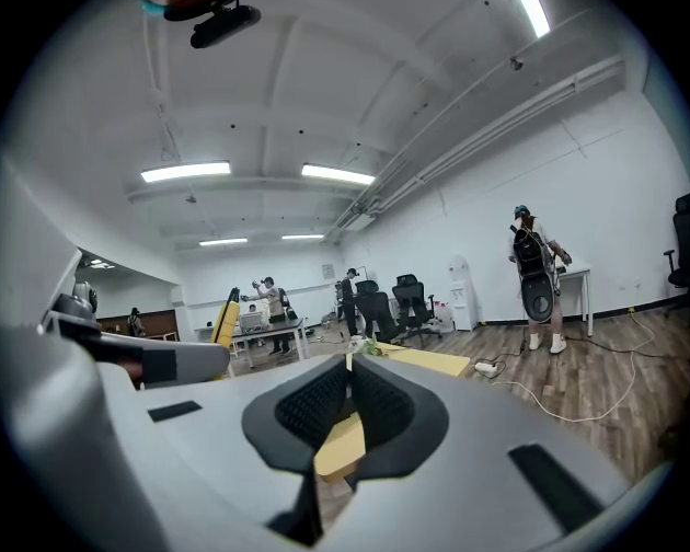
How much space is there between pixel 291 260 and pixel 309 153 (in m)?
3.68

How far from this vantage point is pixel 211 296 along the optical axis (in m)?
4.31

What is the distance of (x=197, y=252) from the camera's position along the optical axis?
420.5cm

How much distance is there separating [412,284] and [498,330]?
1492 millimetres

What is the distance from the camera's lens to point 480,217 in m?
2.08

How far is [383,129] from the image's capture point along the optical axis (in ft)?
7.40

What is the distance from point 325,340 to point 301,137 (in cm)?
412.7

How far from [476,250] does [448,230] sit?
0.63 metres

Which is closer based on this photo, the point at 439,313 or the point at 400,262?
the point at 439,313

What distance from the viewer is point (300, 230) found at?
16.433ft

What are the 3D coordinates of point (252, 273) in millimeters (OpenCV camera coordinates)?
(-2987, -84, 4965)

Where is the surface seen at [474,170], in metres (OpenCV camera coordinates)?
(2.082, -1.703, 1.969)

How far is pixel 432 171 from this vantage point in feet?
7.35

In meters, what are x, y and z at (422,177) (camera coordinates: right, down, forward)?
(1.312, -1.675, 2.423)

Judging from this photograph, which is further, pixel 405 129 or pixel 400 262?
pixel 400 262

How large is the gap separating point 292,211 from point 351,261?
2624 millimetres

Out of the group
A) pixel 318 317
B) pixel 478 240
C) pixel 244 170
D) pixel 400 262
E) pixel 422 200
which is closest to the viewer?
pixel 478 240

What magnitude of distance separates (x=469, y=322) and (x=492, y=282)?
0.72m

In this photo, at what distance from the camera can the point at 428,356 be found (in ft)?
1.99

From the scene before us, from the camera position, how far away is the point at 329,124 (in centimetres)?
203.6

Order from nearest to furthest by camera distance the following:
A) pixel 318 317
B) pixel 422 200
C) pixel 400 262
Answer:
pixel 422 200
pixel 400 262
pixel 318 317

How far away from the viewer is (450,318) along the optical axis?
8.072 feet

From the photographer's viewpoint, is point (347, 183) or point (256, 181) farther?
point (347, 183)
